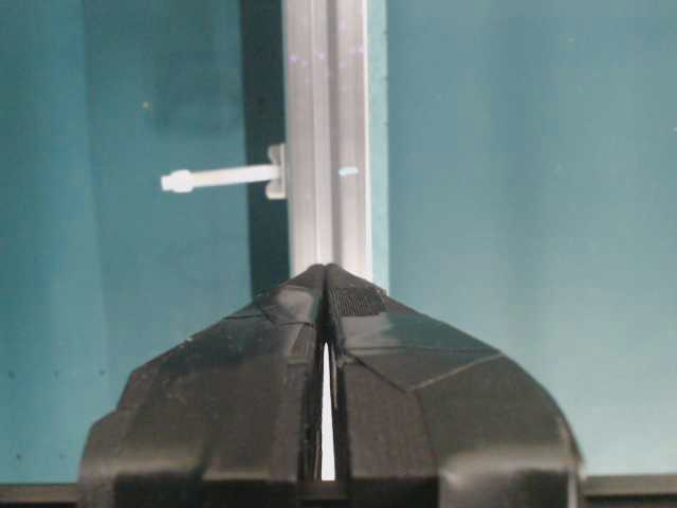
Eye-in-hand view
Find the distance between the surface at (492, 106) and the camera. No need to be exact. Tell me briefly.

Seen from the camera, the surface at (492, 106) lies at a depth of 306 millimeters.

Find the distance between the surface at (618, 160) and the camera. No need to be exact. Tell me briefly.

Seen from the camera, the surface at (618, 160) lies at a depth of 309 millimeters.

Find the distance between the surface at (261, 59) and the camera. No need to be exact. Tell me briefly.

Seen from the camera, the surface at (261, 59) lies at a depth of 304 millimeters.

